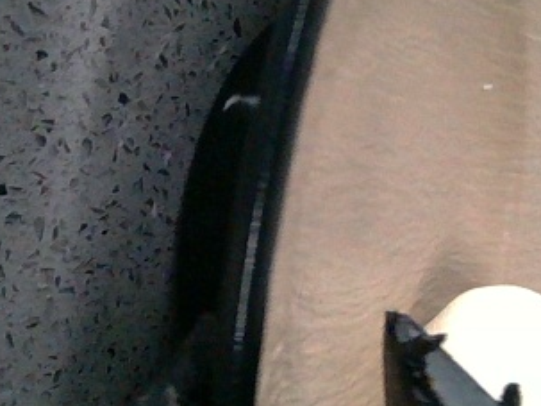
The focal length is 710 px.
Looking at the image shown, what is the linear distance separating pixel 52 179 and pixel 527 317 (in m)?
0.131

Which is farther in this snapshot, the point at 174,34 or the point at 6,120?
the point at 174,34

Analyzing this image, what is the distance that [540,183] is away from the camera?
0.249 meters

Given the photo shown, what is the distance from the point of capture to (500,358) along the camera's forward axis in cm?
18.5

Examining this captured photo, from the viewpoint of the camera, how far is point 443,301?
0.224 metres

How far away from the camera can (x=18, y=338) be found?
112 millimetres

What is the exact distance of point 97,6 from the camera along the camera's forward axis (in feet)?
0.380

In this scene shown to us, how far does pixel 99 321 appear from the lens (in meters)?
0.128

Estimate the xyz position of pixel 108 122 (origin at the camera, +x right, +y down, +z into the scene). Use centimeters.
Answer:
(-2.8, -1.4, 12.2)

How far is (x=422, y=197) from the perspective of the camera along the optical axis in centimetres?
20.2

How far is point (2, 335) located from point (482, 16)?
0.510 feet

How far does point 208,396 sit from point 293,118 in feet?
0.101

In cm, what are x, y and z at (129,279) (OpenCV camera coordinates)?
(-2.7, 1.4, 13.4)

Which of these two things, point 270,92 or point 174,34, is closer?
point 270,92

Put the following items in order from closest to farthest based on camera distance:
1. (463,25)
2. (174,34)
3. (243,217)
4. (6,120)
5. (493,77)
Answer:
(243,217)
(6,120)
(174,34)
(463,25)
(493,77)

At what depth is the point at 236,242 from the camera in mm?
70

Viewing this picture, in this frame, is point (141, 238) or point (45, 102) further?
point (141, 238)

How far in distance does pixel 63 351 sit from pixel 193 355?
0.044m

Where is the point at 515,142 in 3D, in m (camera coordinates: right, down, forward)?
(0.081, -0.020, 0.238)

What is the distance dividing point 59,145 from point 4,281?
0.023 m

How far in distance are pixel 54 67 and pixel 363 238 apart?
92mm

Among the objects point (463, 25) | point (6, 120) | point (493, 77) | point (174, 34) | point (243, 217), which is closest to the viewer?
point (243, 217)

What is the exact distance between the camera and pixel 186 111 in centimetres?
14.1
